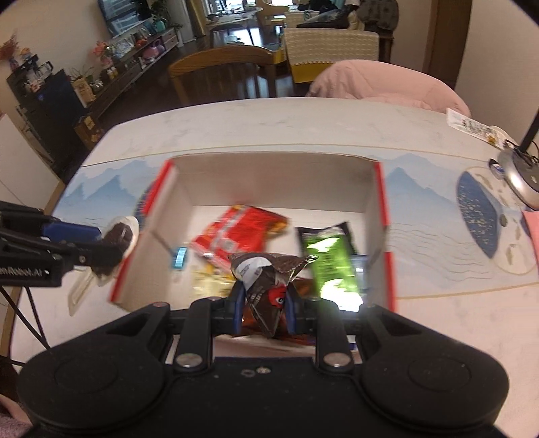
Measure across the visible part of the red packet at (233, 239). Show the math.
Physical size ≈ 10.4 cm
Edge pixels: (209, 259), (268, 211)
Size in pixels = sqrt((268 - 209)^2 + (259 - 211)^2) = 76 px
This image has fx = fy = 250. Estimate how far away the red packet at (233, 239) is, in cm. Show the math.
Depth = focal length * physical size / size in pixels = 250 * 10.4 / 76 = 34.2 cm
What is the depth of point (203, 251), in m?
0.33
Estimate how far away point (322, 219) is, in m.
0.36
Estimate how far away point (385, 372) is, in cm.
4.8
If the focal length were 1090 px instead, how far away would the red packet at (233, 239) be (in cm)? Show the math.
Depth = focal length * physical size / size in pixels = 1090 * 10.4 / 76 = 149.2 cm
